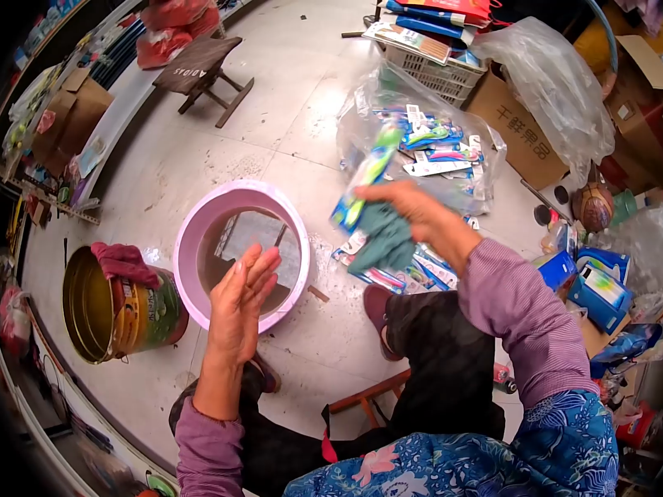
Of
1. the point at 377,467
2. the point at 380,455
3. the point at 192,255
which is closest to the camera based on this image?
the point at 377,467

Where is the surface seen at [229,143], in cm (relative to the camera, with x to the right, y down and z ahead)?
(-39.5, -39.4, 85.8)

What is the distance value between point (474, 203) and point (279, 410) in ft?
2.961

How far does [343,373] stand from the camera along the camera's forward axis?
0.686 metres

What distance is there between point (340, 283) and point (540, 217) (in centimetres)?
85.5

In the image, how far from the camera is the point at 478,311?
266 millimetres

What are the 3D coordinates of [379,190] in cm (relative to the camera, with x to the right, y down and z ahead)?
(6.2, -7.5, 32.0)

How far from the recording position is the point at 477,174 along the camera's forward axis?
0.724m

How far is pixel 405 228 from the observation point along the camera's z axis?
314mm

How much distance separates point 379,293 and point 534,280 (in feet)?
1.569

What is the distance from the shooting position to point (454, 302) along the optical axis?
0.301m

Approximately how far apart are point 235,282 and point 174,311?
1.798 feet

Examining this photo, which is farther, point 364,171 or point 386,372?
point 386,372

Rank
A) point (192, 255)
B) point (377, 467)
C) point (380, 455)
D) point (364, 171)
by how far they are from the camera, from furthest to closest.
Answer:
point (192, 255) → point (364, 171) → point (380, 455) → point (377, 467)

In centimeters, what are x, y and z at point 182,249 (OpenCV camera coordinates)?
(-40.8, 0.4, 60.8)

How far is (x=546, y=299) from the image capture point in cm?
20.7

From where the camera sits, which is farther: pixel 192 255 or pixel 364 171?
pixel 192 255

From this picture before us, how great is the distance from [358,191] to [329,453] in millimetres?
395

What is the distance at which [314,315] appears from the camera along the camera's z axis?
0.731 meters

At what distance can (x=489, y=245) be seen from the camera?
0.259 m

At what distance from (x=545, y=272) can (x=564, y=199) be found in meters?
0.532

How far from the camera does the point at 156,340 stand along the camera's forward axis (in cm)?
55.0

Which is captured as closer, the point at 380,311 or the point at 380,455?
the point at 380,455
